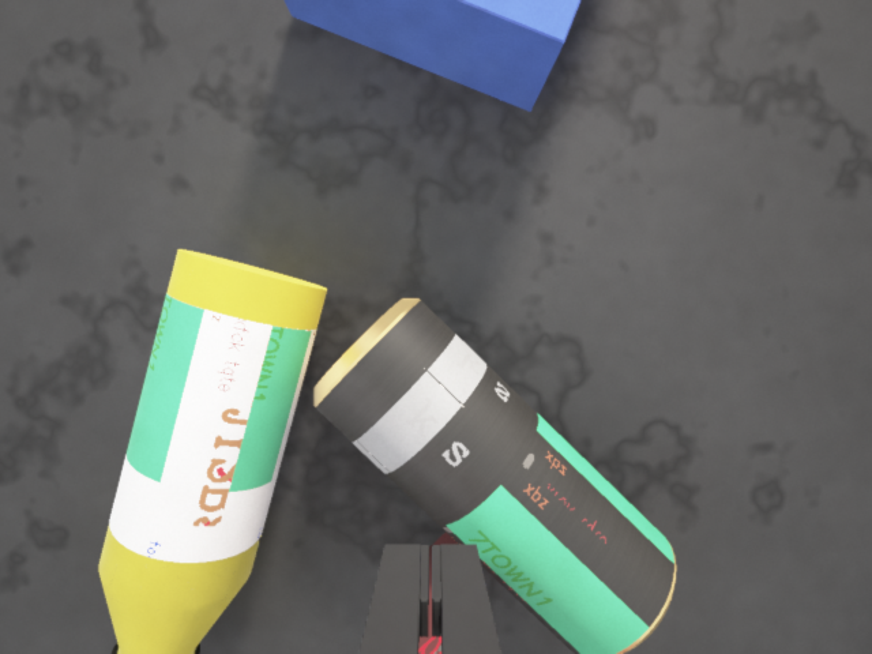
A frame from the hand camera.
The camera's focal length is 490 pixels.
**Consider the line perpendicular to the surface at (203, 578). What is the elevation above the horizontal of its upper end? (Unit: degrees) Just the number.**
51

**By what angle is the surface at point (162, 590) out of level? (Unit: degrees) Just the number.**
14

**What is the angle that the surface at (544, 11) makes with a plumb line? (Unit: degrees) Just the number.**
90

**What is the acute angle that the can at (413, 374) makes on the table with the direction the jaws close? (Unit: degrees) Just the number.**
44

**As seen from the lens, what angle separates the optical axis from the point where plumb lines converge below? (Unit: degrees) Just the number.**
3

